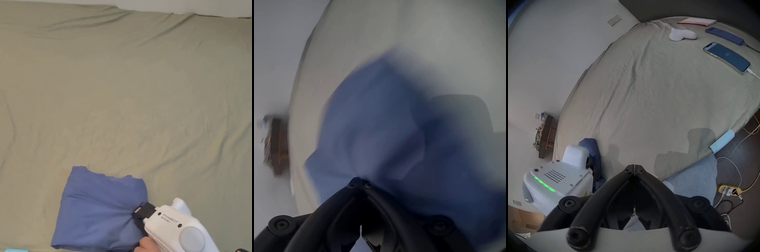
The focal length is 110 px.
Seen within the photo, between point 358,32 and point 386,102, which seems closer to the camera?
point 386,102

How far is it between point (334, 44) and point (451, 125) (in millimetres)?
321

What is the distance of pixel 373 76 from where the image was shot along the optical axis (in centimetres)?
12.9

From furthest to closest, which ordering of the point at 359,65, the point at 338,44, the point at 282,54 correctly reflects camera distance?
the point at 282,54 > the point at 338,44 > the point at 359,65

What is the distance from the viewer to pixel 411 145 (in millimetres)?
92

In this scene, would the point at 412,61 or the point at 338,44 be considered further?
the point at 338,44

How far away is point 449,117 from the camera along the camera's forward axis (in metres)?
0.08

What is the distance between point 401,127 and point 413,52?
0.08 metres

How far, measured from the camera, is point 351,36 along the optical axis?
187 mm

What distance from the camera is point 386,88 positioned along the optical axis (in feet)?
0.39

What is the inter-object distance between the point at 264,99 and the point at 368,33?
141.3cm

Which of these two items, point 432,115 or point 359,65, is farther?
point 359,65

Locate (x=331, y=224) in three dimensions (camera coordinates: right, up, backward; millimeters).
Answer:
(-25, -58, -46)

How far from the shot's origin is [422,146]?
0.09m

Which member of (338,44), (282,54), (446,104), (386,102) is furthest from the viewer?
(282,54)

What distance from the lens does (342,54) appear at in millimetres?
202

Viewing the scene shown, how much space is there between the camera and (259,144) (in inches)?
39.96

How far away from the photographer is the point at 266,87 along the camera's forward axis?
2.409 feet

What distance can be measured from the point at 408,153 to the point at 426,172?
2.2 centimetres

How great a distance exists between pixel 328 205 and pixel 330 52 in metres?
0.33

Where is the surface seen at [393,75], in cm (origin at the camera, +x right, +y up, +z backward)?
(1.6, 5.2, -11.3)

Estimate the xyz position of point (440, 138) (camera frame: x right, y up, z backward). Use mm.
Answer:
(46, -9, -79)

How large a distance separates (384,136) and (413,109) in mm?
37
